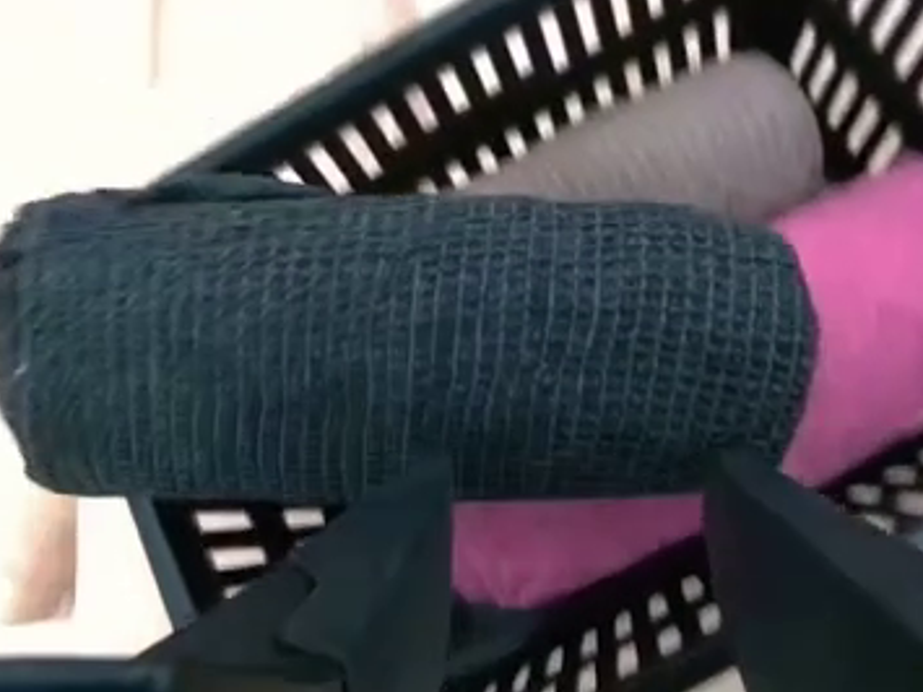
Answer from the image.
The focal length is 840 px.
Input: If you push the pink roll at (895, 326) toward the centre of the photo, on which side of it are you, left or right?
Output: right
Input: If this photo is mirrored horizontally, which side of the brown roll at (661, 144) will the black roll at (401, 344) be on, right or left?
Output: right
Input: Coming at the pink roll at (895, 326) from the side nearest the gripper: is that from the right or left in the image?
Output: left
Input: After a horizontal flip of the picture, would the black roll at (401, 344) sit further to the right or left than the brown roll at (661, 144)?
Output: right
Input: With image rows numbered from the top starting at zero, is the row number of the black roll at (401, 344) larger than that of the brown roll at (661, 144)?
Output: yes
